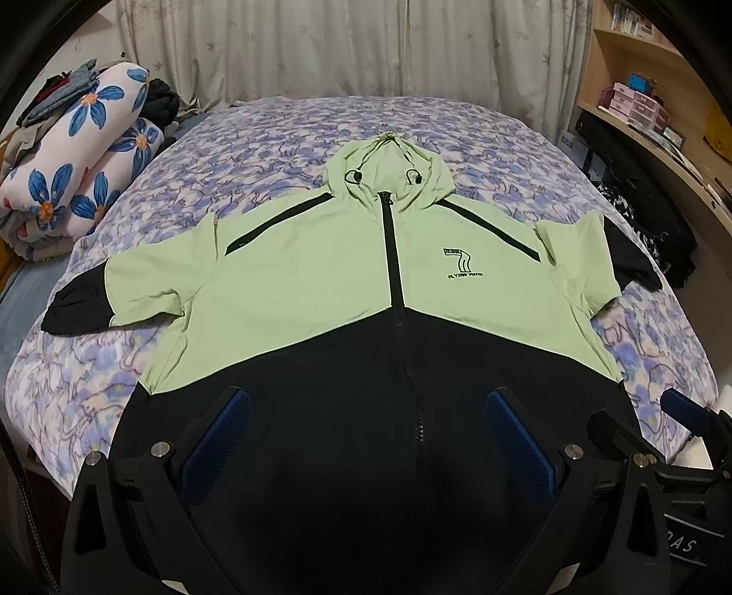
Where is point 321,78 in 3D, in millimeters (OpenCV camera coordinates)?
(-207, -1130, 1015)

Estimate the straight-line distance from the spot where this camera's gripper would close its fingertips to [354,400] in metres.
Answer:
0.114

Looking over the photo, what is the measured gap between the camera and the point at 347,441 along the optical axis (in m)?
0.206

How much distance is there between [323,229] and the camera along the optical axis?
0.403m

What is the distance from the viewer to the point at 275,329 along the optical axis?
0.945 ft

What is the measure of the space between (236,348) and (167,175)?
0.654 meters

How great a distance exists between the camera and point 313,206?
43.4 centimetres

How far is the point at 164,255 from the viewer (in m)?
0.381

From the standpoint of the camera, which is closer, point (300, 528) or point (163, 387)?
point (300, 528)

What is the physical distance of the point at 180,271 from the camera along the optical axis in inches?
13.31

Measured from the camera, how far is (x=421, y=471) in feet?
0.594

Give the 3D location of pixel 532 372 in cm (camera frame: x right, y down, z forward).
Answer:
(16.8, 6.2, 24.1)

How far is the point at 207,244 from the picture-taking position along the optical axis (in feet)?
1.216

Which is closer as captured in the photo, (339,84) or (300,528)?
(300,528)

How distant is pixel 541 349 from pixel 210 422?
0.305 meters

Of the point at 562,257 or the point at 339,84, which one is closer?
the point at 562,257

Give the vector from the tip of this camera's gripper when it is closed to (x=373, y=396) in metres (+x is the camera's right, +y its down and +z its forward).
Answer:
(0.008, 0.039, 0.104)

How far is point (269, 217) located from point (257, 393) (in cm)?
29.6

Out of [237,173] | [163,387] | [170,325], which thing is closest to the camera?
[163,387]

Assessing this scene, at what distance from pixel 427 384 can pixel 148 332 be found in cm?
34.1

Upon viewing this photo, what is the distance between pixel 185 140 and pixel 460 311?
1066mm

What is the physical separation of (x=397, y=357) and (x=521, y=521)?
0.631ft

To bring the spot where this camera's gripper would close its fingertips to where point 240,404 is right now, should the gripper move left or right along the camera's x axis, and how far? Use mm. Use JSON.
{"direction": "left", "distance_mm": 50}

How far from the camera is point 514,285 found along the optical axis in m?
0.339

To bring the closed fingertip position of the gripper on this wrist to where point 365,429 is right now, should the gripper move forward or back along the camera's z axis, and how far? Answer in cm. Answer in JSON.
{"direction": "forward", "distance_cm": 8.2}

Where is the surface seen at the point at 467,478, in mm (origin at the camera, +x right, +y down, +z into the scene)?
(77, 125, 172)

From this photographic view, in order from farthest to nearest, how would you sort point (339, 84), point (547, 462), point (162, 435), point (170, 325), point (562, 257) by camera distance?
point (339, 84) → point (562, 257) → point (170, 325) → point (162, 435) → point (547, 462)
